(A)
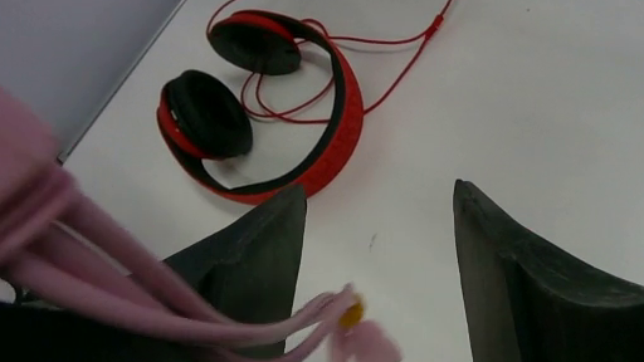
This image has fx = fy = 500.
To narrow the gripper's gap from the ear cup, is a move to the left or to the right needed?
Left.
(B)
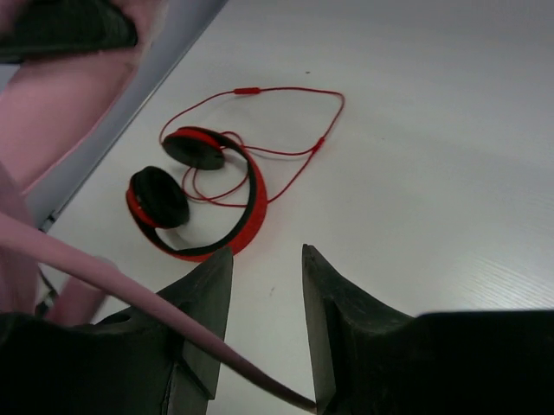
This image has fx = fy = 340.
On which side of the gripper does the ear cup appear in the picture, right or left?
Left.
